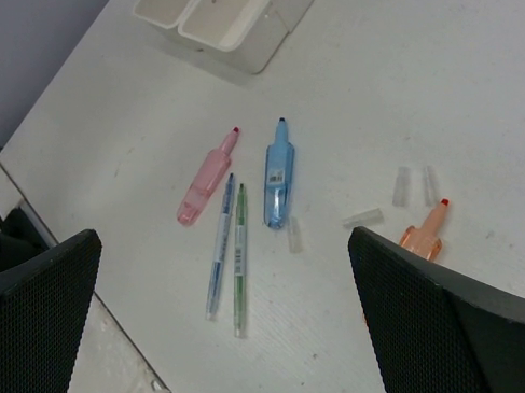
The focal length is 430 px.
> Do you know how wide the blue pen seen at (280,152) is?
Approx. 24 millimetres.
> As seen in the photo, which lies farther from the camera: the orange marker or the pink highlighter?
The pink highlighter.
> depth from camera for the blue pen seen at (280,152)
Approx. 406 millimetres.
